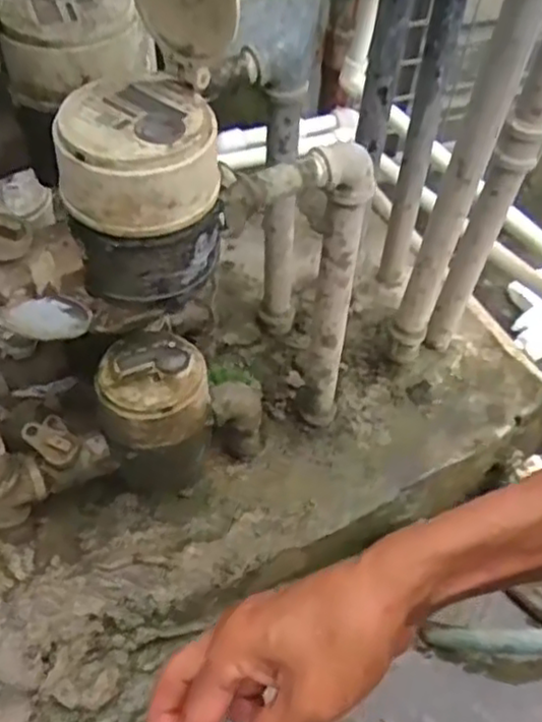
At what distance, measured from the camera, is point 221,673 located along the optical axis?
0.339 m

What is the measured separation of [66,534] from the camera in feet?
2.005

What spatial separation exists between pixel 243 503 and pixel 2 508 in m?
0.205

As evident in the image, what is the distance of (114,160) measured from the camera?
333 millimetres

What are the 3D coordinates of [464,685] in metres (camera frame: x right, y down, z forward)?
(0.165, 0.278, 0.628)

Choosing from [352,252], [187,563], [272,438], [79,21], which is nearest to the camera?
[79,21]

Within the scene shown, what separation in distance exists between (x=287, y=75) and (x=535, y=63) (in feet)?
0.550

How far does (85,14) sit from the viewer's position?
1.274 feet

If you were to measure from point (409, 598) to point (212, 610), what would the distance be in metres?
0.322

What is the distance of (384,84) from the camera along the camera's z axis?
1.888 ft

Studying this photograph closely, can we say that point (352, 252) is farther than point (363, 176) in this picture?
Yes

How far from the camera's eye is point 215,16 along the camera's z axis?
0.334 m

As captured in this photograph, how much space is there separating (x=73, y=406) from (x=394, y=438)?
314 mm

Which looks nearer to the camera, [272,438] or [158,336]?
[158,336]

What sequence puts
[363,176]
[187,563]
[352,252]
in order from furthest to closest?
[187,563], [352,252], [363,176]

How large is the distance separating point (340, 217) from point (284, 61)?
0.118 metres

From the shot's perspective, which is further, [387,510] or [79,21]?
[387,510]

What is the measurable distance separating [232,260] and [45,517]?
0.375 metres

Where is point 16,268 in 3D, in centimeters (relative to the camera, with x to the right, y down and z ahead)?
(-13.1, -4.8, 37.1)

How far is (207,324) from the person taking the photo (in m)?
0.665

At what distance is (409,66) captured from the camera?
0.975 metres

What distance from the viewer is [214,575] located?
0.604 meters

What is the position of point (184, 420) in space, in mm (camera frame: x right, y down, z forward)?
(-63, 44, 532)
